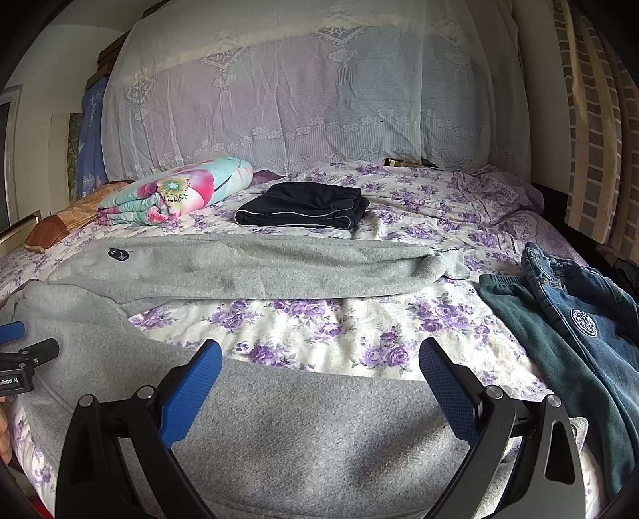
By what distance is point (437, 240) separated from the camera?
1.509 feet

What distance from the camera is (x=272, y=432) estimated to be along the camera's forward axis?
0.395 feet

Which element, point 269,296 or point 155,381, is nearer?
point 155,381

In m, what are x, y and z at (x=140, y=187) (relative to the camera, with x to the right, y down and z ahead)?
(-0.496, -0.234, 0.510)

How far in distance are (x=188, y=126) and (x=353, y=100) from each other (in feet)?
2.171

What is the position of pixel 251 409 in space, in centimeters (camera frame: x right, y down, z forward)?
(-4.4, 8.5, 13.2)

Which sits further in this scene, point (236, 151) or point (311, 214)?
point (236, 151)

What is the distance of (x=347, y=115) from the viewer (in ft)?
2.189

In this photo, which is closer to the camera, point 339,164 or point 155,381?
point 155,381

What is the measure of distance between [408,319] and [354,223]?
12.45 inches

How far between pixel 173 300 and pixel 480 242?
578 millimetres

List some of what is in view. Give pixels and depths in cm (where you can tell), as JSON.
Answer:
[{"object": "floral quilt", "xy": [176, 192], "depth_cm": 50.9}, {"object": "purple-flowered sheet", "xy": [340, 319], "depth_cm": 24.6}, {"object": "teal garment", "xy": [532, 327]}]

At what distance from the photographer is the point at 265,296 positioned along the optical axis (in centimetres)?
26.7

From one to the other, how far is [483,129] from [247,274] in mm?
842

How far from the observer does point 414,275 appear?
299 millimetres

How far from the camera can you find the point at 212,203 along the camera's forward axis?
26.03 inches

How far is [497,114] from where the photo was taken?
21.49 inches

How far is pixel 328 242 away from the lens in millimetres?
349
